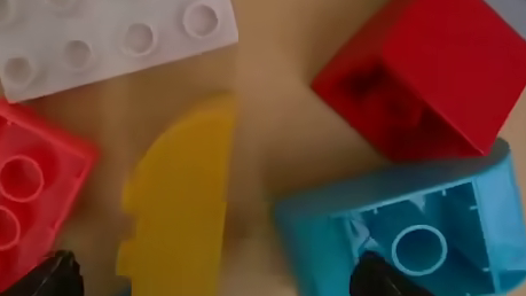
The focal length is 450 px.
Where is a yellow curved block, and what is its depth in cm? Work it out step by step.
Location: (185, 226)
Endpoints: (133, 227), (222, 236)
Apparent size = √((222 − 133)² + (236 − 227)²) = 89 px
Physical size ≈ 2.1 cm
Distance = focal length × physical size / apparent size = 450 × 2.1 / 89 = 10.6 cm
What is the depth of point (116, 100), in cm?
12.9
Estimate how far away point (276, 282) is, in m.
0.136
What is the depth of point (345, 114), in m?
0.122
